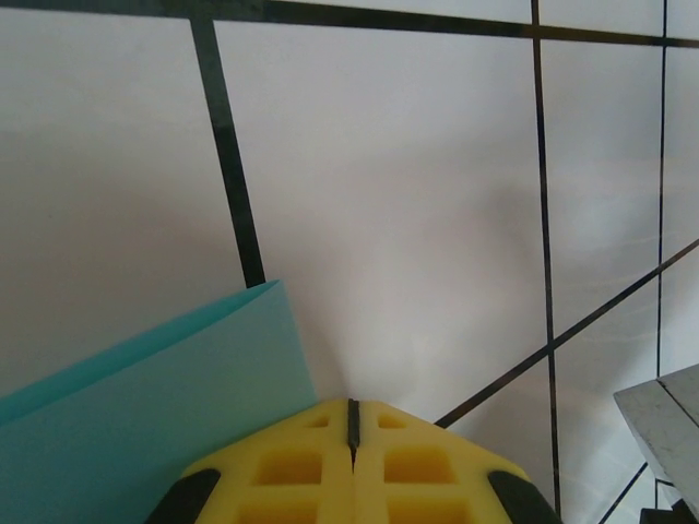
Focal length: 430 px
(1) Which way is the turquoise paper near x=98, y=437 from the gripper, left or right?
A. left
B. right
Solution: A
